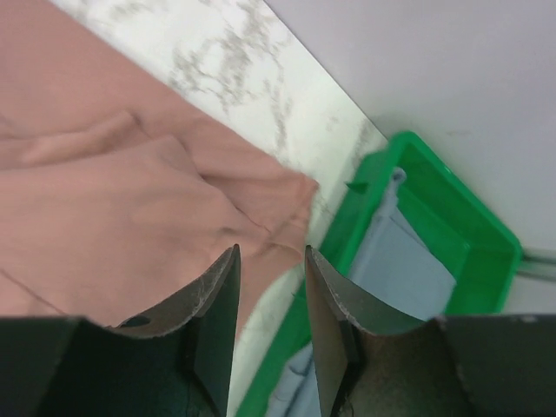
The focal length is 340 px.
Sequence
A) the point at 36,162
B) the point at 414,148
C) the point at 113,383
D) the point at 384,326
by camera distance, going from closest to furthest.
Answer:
the point at 113,383, the point at 384,326, the point at 36,162, the point at 414,148

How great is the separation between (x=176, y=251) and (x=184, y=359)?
23.1cm

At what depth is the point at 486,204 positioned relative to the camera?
0.387 metres

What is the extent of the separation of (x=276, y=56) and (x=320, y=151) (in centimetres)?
10.0

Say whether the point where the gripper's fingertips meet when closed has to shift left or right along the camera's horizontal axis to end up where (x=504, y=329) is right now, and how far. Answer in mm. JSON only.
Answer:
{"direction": "right", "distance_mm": 24}

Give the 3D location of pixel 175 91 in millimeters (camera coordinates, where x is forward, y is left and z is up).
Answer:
(276, 82, 96)

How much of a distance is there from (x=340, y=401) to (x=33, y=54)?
28.2cm

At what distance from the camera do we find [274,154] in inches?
12.65

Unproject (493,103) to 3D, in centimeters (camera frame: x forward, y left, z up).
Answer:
(26.9, -17.4, 8.5)

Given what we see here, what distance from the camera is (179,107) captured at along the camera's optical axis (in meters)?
0.276

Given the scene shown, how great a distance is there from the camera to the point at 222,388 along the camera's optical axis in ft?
0.328

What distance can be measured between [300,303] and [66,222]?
20.5cm

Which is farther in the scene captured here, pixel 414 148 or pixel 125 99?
pixel 414 148

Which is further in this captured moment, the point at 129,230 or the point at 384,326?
the point at 129,230

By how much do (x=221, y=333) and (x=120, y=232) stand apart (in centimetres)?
19.7

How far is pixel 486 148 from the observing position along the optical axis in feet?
1.036

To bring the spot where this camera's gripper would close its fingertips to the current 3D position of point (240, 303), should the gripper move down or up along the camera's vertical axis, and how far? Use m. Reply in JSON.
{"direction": "down", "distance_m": 0.065}

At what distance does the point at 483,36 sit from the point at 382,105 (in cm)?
12.2

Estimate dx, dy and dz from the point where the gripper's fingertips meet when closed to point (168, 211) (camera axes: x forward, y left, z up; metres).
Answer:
(0.128, 0.086, 0.019)

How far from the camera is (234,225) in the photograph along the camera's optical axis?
11.98 inches

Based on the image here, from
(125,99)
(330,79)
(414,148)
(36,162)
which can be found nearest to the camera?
(36,162)

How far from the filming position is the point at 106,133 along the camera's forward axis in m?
0.252

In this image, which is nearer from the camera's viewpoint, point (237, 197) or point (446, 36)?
point (446, 36)

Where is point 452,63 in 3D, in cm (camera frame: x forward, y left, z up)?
(26.0, -13.6, 11.2)

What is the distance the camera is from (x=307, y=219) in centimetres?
33.2

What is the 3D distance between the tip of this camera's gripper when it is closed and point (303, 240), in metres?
0.182

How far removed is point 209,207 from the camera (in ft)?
0.961
